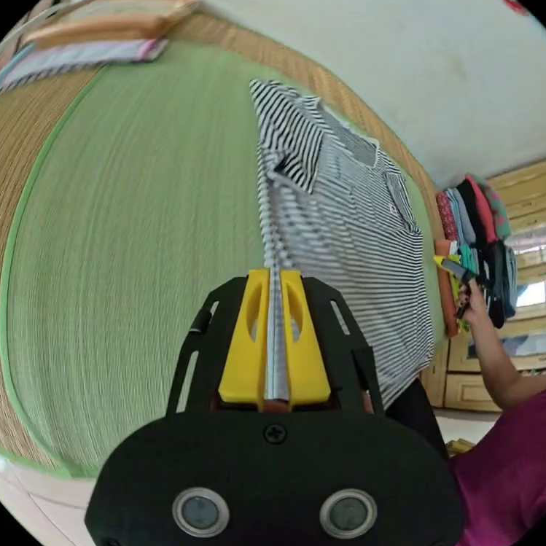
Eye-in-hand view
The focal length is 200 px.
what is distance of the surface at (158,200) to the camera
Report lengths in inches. 11.5 inches.
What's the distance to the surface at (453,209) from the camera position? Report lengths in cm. 124.8 centimetres, roughly.
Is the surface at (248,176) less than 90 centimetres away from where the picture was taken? Yes.
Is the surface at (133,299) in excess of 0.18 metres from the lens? Yes.
